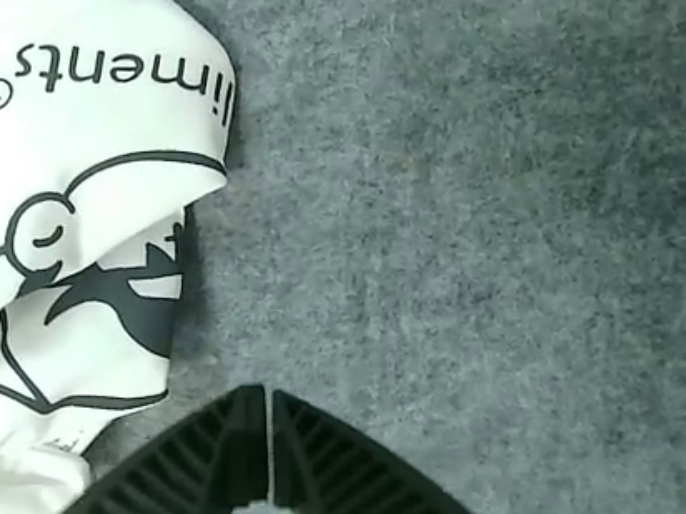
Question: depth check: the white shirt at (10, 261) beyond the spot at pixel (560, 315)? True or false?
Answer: False

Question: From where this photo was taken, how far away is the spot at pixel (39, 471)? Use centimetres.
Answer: From the viewpoint of this photo, the spot at pixel (39, 471) is 26.2 cm away.

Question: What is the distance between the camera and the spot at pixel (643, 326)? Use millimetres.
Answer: The distance from the camera to the spot at pixel (643, 326) is 262 mm.

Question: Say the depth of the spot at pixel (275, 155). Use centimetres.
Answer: The spot at pixel (275, 155) has a depth from the camera of 27.8 cm.

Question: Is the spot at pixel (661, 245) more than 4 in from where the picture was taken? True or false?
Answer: True

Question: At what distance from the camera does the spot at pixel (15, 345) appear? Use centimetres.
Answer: The z-distance from the camera to the spot at pixel (15, 345) is 23.8 cm.

